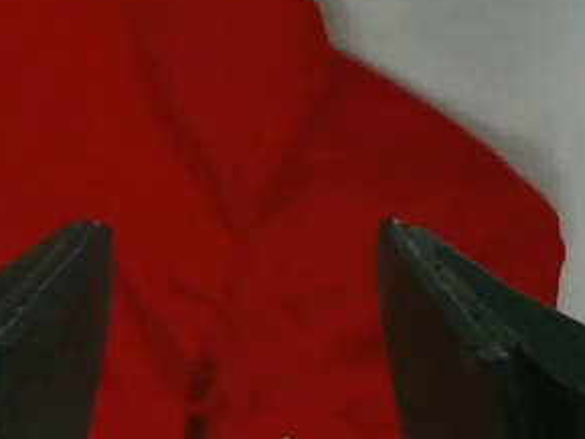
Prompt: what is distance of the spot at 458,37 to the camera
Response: ~305 millimetres

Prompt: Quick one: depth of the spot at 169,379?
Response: ~356 millimetres

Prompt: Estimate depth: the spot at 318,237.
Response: ~330 millimetres

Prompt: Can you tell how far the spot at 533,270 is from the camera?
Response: ~331 millimetres

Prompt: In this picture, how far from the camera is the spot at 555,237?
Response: ~328 millimetres

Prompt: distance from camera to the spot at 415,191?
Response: ~322 millimetres

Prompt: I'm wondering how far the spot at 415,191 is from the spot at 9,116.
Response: ~165 millimetres

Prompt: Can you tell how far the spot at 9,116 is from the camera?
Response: ~311 millimetres

